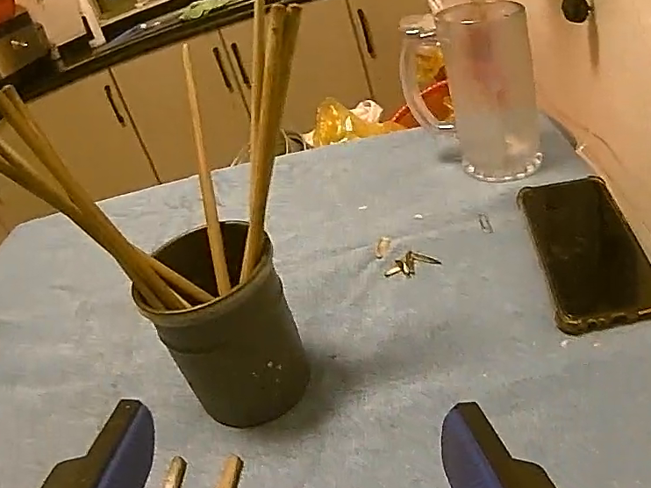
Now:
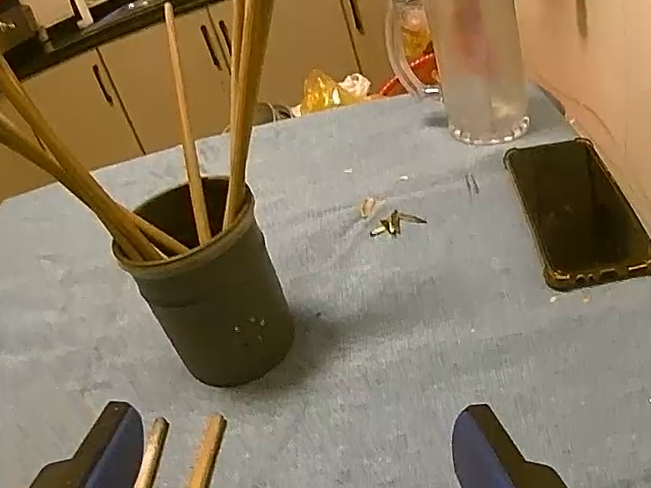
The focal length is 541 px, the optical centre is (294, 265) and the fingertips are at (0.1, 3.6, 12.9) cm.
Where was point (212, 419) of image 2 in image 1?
[229, 460]
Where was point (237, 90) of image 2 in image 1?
[256, 138]
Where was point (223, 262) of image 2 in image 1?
[242, 310]
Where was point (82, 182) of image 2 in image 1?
[99, 225]
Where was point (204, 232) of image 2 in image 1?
[223, 278]
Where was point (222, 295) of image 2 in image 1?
[240, 341]
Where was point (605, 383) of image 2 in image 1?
[614, 428]
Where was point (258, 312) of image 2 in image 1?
[275, 356]
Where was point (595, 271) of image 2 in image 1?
[606, 315]
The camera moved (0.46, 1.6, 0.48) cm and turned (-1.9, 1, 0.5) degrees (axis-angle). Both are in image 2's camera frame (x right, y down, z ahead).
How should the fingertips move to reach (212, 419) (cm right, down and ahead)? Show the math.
In image 1: (229, 460)
Lens distortion: too large to triangulate
Depth by eye ~ 29.3 cm
Right of the camera ~ -4.6 cm
Down from the camera ~ 8.6 cm
Offset = (right, down, depth) - fingertips = (-4.6, 8.6, 29.3) - (0.1, 3.6, 12.9) = (-4.7, 5.0, 16.4) cm
Would the fingertips close on that exact spot? no
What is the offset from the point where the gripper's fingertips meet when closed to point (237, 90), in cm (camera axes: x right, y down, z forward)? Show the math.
In image 1: (256, 138)
Lens distortion: too large to triangulate
Depth by eye ~ 25.2 cm
Right of the camera ~ -2.8 cm
Down from the camera ~ -8.5 cm
Offset = (right, down, depth) - fingertips = (-2.8, -8.5, 25.2) - (0.1, 3.6, 12.9) = (-2.9, -12.1, 12.3) cm
Would the fingertips close on that exact spot? no
